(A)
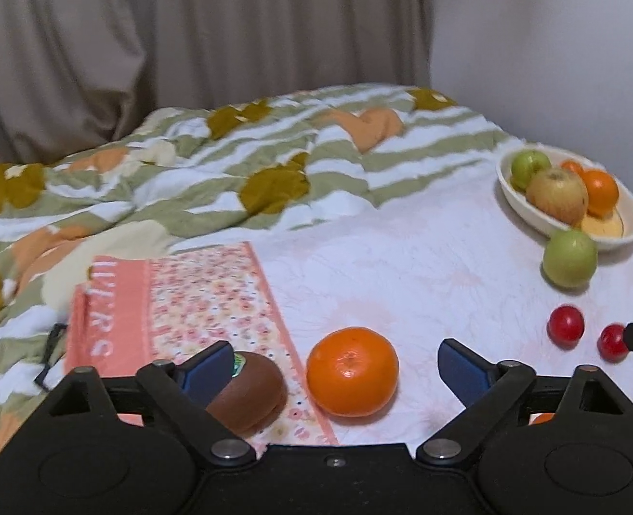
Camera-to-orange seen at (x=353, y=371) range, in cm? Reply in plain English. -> The orange seen at (x=353, y=371) sits about 20.1 cm away.
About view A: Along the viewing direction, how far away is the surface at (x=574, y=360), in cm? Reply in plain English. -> 22.2 cm, roughly.
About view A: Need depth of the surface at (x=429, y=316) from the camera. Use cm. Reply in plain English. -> Around 27.2 cm.
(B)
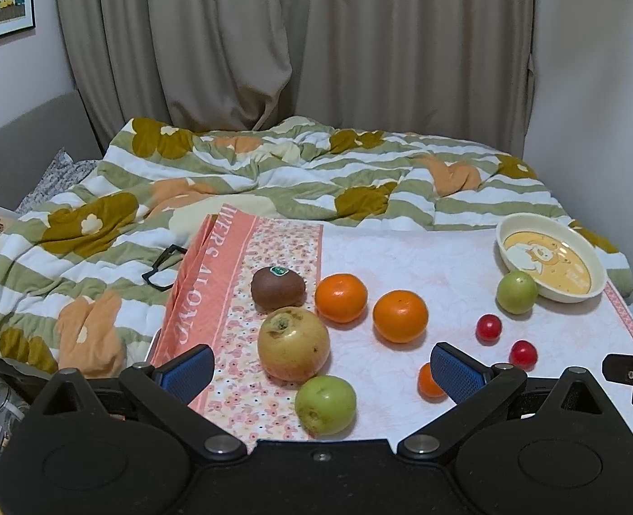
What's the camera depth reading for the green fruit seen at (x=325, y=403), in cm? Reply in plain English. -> Somewhere near 25.9 cm.
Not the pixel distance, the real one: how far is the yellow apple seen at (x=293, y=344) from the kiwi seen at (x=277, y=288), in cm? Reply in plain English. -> I get 9.9 cm.
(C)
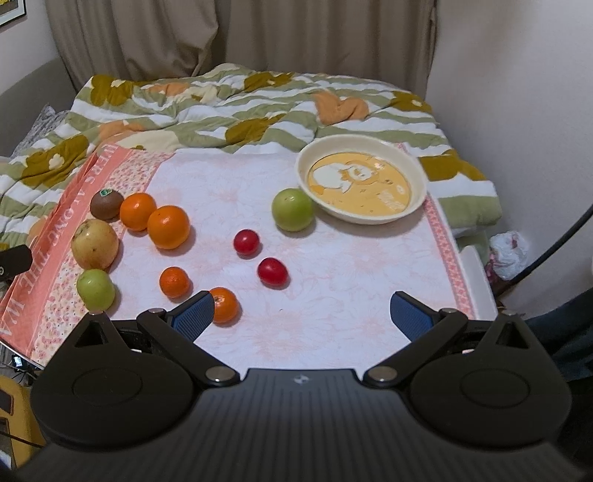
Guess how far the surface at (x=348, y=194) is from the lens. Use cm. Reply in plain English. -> It's roughly 40.6 cm from the lens.
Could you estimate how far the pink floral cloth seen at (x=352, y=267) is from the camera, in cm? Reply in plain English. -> Approximately 32.9 cm.
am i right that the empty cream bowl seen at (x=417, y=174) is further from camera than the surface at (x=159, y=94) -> no
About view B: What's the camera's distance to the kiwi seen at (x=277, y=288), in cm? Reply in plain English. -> It's about 38.3 cm away.
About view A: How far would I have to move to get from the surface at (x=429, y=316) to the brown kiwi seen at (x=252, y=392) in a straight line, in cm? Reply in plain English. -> Just about 14.8 cm.
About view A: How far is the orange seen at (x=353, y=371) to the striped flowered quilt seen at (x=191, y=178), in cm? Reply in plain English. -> It comes to 69.7 cm.
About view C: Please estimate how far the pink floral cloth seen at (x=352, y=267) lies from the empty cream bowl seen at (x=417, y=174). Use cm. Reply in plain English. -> It's about 19.7 cm.
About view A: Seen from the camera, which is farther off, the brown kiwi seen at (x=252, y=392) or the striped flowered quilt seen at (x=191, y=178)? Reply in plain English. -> the striped flowered quilt
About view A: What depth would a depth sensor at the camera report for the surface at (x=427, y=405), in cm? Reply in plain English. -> That's 21.8 cm.
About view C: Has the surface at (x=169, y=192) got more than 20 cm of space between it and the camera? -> yes
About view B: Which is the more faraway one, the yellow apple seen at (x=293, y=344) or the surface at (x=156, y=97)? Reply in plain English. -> the surface at (x=156, y=97)
